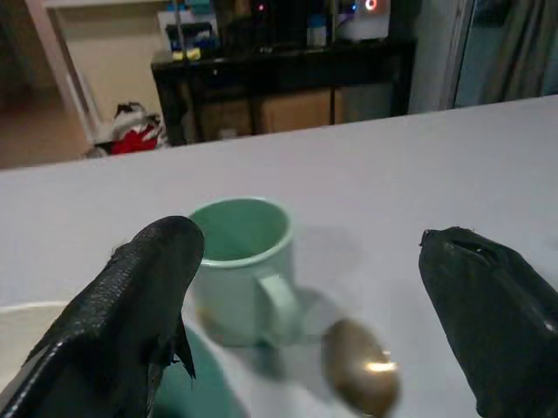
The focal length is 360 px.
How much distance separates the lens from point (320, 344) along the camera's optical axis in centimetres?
25.7

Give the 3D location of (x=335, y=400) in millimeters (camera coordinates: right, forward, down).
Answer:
(34, 223, 120)

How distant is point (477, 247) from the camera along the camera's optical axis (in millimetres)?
80

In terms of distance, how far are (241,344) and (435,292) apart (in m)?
0.199

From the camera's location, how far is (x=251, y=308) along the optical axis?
0.239 m

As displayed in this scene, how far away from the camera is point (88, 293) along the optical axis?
0.207 feet

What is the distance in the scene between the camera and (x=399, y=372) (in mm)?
234

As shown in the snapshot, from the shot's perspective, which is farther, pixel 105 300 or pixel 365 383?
pixel 365 383

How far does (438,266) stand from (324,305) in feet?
0.681

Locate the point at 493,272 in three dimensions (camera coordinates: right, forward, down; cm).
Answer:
(4.4, 7.3, 1.3)

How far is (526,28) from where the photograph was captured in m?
1.224

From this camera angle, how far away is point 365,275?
314mm

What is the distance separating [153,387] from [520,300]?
0.072 metres

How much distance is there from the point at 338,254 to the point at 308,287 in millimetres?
53

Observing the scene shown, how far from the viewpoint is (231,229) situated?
296 millimetres

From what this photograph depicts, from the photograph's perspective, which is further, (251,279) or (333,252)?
(333,252)

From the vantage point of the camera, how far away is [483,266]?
7.6cm

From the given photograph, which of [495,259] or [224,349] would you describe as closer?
[495,259]

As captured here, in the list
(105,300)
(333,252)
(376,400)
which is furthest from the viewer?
(333,252)

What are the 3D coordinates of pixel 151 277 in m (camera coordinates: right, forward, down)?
(-0.026, 0.070, 0.013)

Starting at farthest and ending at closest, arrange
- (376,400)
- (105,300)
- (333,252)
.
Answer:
(333,252), (376,400), (105,300)

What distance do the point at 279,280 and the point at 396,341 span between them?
0.102 m

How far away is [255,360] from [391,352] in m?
0.095
